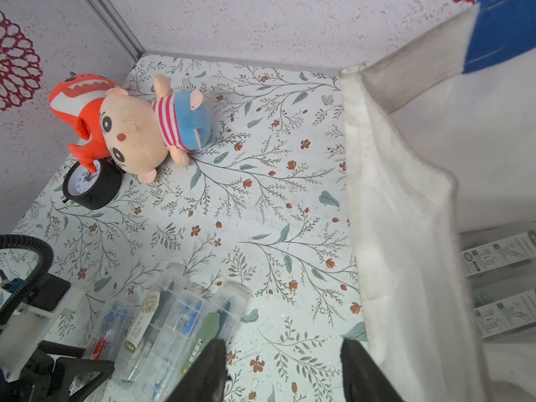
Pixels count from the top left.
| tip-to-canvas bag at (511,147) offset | 0.189 metres right, 0.039 metres up and 0.150 metres forward |
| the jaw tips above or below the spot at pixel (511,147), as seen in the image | below |
